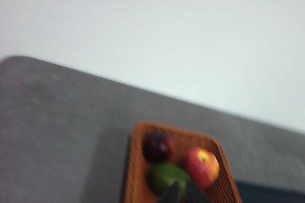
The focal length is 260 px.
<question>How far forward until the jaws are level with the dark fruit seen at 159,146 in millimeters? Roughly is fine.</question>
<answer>339</answer>
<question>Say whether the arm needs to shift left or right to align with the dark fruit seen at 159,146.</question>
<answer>left</answer>
